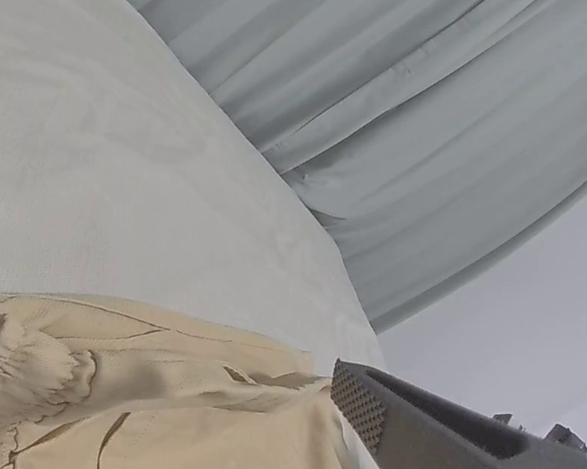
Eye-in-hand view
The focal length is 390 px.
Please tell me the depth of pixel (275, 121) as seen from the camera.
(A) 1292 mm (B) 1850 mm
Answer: A
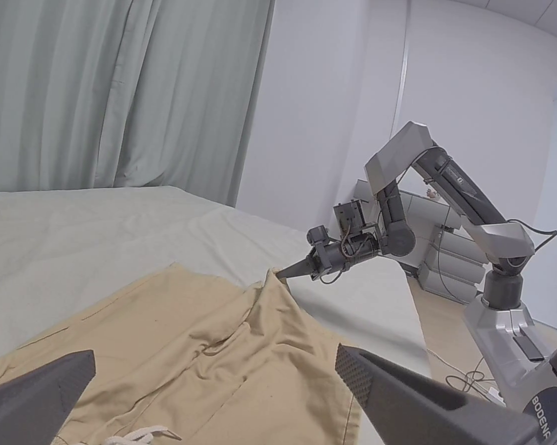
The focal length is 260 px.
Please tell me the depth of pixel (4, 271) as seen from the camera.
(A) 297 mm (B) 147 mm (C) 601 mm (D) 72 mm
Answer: A
